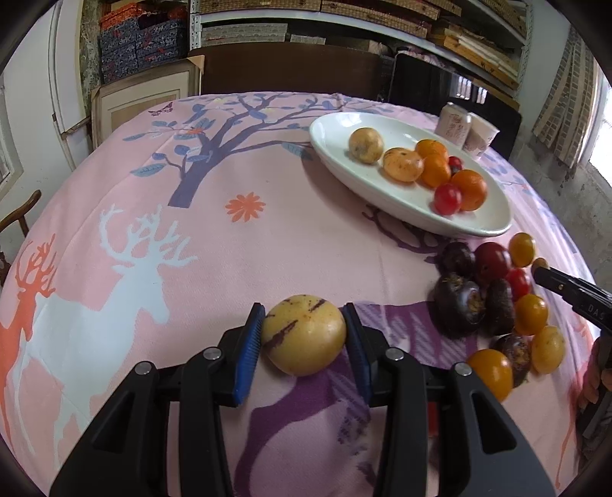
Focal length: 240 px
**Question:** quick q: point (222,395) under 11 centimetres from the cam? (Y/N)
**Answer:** Y.

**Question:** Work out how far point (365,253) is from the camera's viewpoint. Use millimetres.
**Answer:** The depth is 166 millimetres.

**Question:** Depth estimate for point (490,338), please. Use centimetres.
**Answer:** 12.6 centimetres or so.

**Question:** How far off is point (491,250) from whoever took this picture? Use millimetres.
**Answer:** 142 millimetres.

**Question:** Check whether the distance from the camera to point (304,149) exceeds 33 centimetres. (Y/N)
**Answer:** N.

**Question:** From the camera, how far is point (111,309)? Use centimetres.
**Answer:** Somewhere near 11.1 centimetres.

